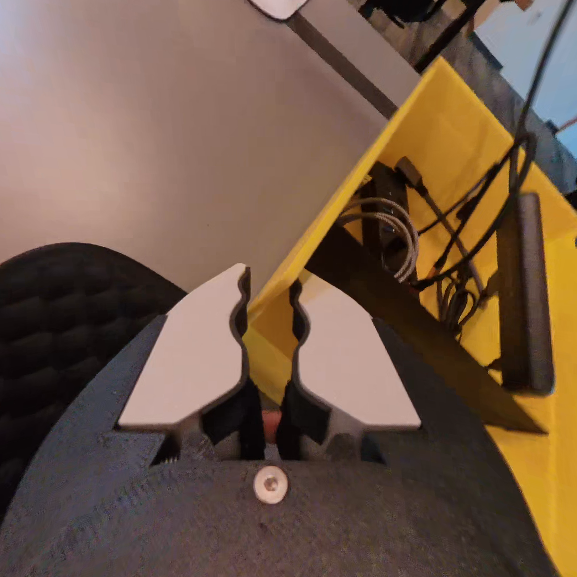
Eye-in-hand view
What is the distance between the camera and the spot at (21,103)?
~0.164 m
Can you tell me whether the spot at (384,403) or the spot at (566,291) is closer to the camera?
the spot at (384,403)
How far do you reckon the spot at (83,466) is from the spot at (384,403)?
~0.065 m
The spot at (83,466): less than 0.041 m from camera?
no
I wonder if the spot at (512,113) is further away from the camera than the spot at (362,123).
yes
Give an estimate of the distance between the spot at (512,113) and the spot at (472,105).
~4.212 m
Tell me the distance from the viewpoint to the spot at (472,105).
~0.255 m
